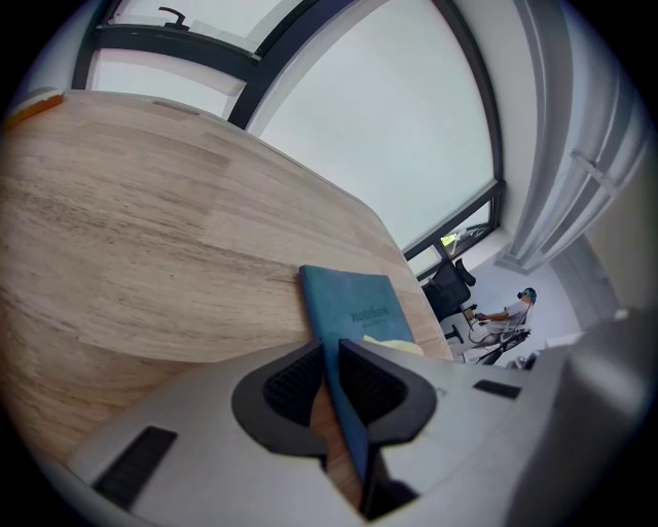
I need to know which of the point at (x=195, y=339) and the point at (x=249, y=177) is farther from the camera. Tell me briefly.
The point at (x=249, y=177) is farther.

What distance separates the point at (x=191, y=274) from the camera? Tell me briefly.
Approximately 7.9 cm.

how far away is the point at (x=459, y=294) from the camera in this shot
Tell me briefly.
Maybe 136.6 cm.

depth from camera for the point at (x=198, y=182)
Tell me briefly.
11.7 cm from the camera.

